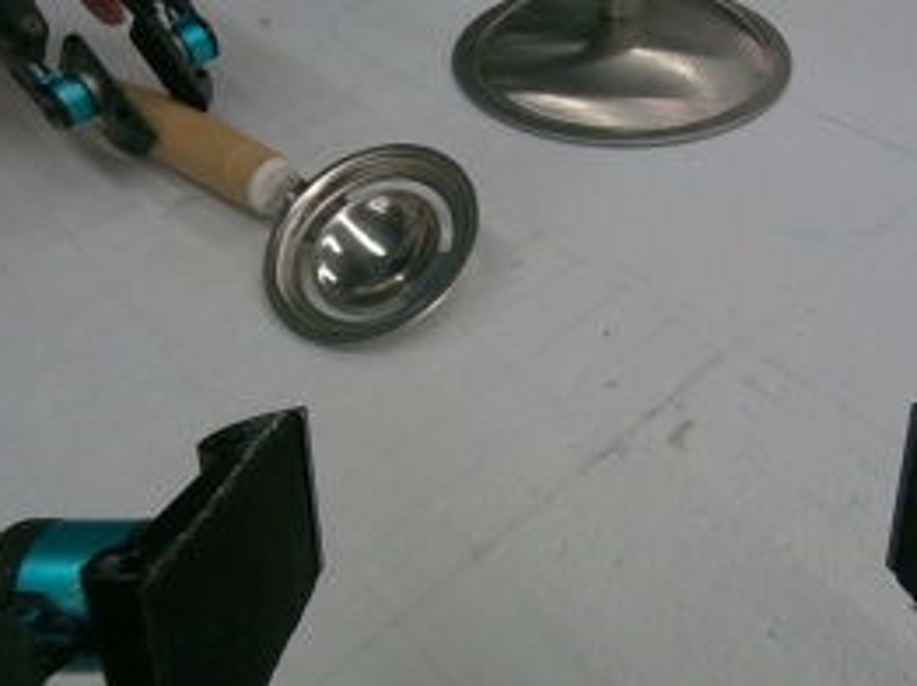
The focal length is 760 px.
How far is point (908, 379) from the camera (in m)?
0.21
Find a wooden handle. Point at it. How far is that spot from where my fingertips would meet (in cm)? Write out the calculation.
Where the fingertips would meet: at (584, 463), depth ~ 11.2 cm
Wooden handle: at (201, 148), depth ~ 26.8 cm
Ahead = object depth - fingertip depth = 26.8 - 11.2 = 15.6 cm
Right of the fingertips ~ -12.3 cm
Down from the fingertips ~ -10.2 cm
Total distance = sqrt(ahead**2 + right**2 + down**2) = sqrt(15.6**2 + (-12.3)**2 + (-10.2)**2) = 22.3 cm
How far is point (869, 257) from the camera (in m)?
0.24
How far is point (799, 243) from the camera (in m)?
0.25
